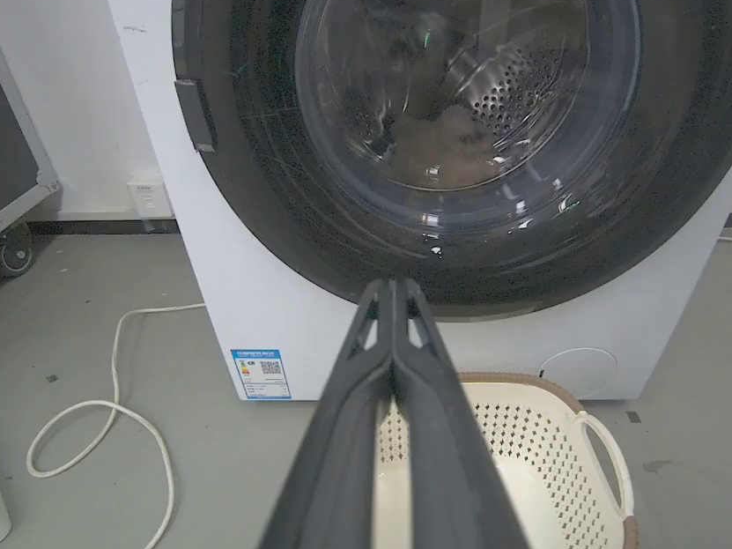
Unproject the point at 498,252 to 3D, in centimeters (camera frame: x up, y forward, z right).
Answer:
(2.3, 44.0, 13.7)

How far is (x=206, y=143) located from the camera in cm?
39.7

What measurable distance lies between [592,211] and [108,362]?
2.728 feet

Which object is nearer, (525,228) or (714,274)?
(525,228)

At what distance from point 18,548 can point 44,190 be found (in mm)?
825

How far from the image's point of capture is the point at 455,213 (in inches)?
18.50

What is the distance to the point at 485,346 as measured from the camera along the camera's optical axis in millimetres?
572

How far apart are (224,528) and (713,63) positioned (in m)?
0.714

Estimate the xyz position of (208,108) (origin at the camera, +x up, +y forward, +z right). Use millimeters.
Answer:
(145, 382, -137)

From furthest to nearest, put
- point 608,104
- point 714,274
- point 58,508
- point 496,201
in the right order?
point 714,274 > point 58,508 > point 496,201 > point 608,104

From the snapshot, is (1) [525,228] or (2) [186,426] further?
(2) [186,426]

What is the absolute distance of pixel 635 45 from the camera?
340mm

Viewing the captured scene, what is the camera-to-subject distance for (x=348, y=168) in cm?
46.3

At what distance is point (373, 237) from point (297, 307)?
158 millimetres

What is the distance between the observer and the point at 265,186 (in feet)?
1.401

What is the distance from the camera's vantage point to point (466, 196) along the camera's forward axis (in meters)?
0.468

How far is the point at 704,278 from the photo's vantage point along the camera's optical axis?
0.873m
